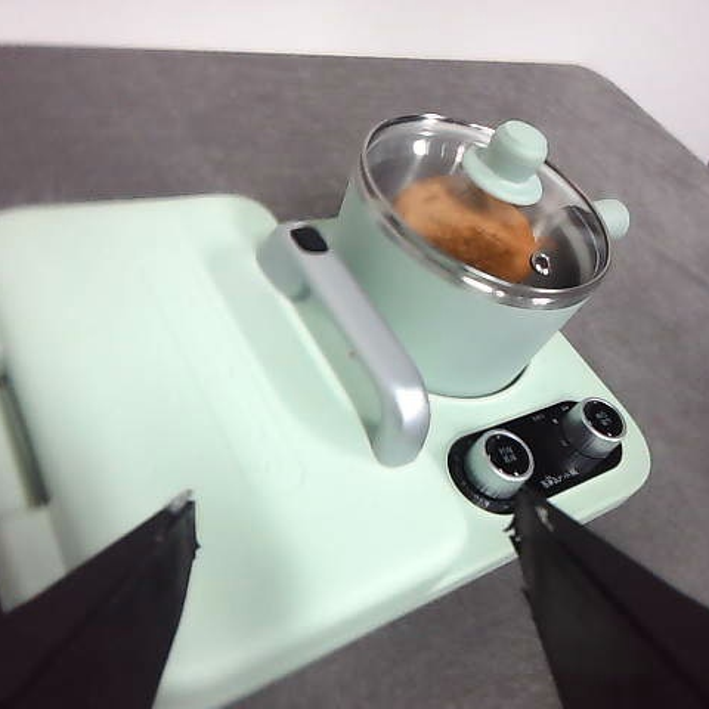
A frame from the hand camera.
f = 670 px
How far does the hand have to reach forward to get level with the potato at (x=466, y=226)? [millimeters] 272 mm
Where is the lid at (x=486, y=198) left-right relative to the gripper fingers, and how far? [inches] right: 2.8 in
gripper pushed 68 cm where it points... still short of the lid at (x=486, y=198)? no
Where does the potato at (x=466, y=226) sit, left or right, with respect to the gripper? right
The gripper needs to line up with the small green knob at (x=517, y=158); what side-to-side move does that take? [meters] right: 0.084 m
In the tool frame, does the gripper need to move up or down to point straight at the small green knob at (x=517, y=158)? up
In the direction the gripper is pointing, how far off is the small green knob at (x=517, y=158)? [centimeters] 26.5 cm
